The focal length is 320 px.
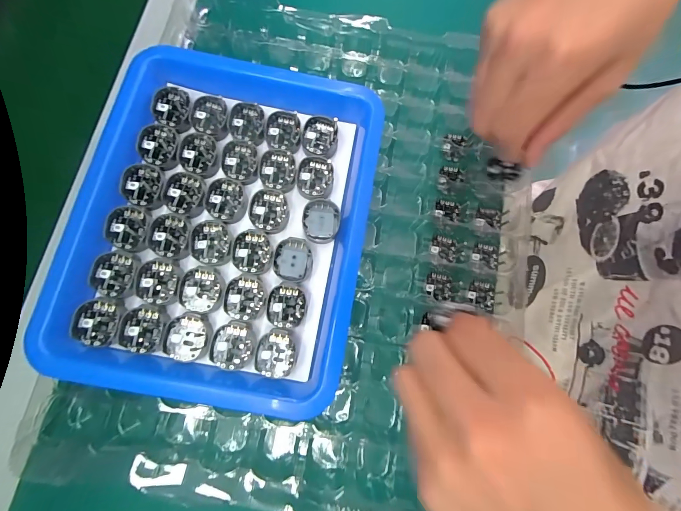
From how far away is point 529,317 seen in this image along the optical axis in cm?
28.5

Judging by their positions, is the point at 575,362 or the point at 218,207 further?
the point at 575,362

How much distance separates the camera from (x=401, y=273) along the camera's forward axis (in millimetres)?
247

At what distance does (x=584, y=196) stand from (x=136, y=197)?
1.113 ft

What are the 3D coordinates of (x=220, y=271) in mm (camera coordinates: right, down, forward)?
(-76, 10, 203)

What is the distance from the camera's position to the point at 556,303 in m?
0.277

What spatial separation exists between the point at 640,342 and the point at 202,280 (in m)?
0.293

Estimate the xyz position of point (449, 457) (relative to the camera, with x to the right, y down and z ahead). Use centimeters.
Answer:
(4.1, 7.6, 12.2)

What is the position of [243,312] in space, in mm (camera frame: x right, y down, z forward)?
(-60, 35, 199)

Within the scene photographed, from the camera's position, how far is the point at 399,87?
10.98 inches

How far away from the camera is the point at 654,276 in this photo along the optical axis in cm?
22.3

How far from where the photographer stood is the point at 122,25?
0.909 m

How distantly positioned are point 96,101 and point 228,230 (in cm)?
108.3

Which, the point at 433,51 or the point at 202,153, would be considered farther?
the point at 433,51

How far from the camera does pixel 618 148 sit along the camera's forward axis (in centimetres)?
24.6

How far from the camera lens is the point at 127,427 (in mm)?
213

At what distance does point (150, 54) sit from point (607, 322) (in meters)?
0.378

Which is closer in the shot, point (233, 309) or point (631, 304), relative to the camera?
point (233, 309)

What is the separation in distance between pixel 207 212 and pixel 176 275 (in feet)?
0.144

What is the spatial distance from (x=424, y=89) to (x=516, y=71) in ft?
0.434

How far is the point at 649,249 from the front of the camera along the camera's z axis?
0.748 feet

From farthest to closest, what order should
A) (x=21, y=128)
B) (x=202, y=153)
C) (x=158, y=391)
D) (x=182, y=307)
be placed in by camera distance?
1. (x=21, y=128)
2. (x=202, y=153)
3. (x=182, y=307)
4. (x=158, y=391)

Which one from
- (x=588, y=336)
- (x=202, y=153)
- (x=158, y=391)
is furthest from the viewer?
(x=588, y=336)
